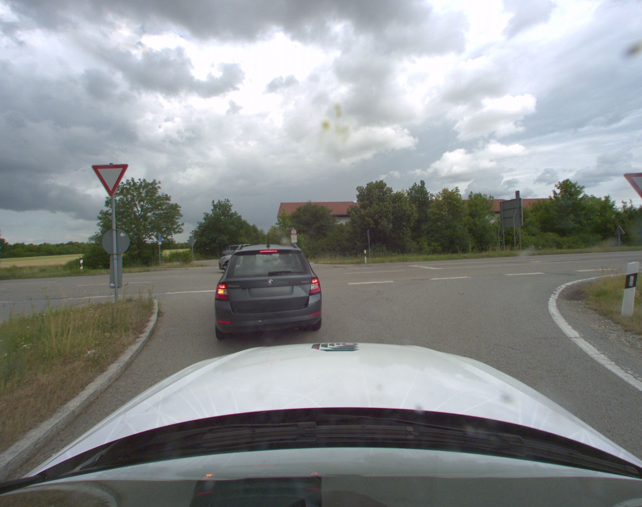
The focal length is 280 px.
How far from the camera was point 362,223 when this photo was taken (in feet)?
97.5

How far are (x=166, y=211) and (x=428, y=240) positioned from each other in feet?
92.3

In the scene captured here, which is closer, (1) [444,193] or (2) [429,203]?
(1) [444,193]

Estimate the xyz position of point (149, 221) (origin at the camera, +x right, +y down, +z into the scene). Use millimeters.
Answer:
(-16326, -3055, 27541)

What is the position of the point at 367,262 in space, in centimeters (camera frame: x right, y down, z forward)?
(365, 65, 2158)

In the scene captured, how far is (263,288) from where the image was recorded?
13.0ft

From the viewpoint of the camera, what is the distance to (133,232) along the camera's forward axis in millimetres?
25758

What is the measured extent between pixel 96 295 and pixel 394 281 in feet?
32.6

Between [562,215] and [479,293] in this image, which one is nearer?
[479,293]

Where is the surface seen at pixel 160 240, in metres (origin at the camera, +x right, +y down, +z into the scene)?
(-14.73, -1.25, 26.71)

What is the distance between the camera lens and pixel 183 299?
8203 millimetres

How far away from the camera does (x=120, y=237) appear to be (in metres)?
27.0

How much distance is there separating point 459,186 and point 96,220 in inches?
1467

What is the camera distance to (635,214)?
32168mm

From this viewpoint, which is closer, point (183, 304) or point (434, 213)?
point (183, 304)

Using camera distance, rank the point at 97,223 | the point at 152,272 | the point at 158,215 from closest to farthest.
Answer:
the point at 152,272
the point at 97,223
the point at 158,215

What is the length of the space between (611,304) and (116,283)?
1668cm

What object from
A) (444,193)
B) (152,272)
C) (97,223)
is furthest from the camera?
(444,193)

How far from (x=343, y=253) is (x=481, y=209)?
18.2m

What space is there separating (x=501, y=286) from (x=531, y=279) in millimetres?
1795

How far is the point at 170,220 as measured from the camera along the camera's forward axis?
29292 millimetres

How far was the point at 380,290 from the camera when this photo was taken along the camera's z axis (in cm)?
829

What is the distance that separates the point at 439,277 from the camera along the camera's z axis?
10273 mm
